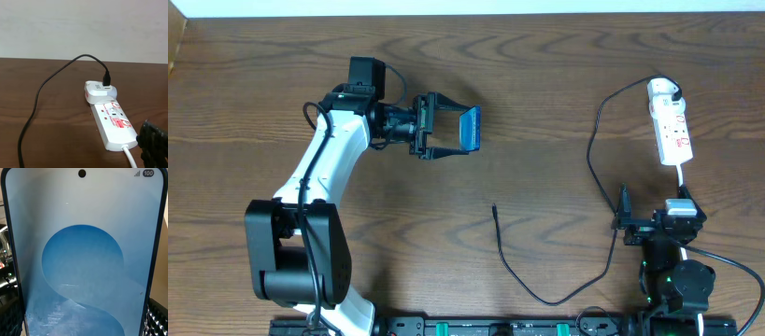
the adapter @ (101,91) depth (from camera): 347 millimetres
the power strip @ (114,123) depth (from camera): 308 millimetres
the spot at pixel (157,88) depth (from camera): 510 millimetres
